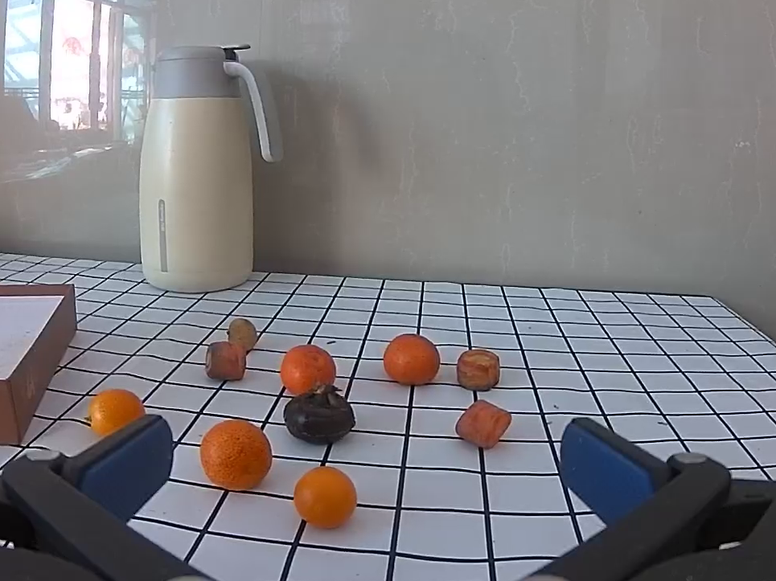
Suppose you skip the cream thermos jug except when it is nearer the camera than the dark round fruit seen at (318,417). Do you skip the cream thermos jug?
yes
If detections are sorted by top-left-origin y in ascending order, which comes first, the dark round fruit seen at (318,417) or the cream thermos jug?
the cream thermos jug
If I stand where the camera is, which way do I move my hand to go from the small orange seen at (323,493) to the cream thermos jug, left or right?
left
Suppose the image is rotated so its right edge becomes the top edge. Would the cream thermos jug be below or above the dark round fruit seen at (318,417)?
below
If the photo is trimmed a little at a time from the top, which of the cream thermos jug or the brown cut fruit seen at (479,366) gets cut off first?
the cream thermos jug
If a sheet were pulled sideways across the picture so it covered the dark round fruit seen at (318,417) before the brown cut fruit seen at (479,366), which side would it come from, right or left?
left
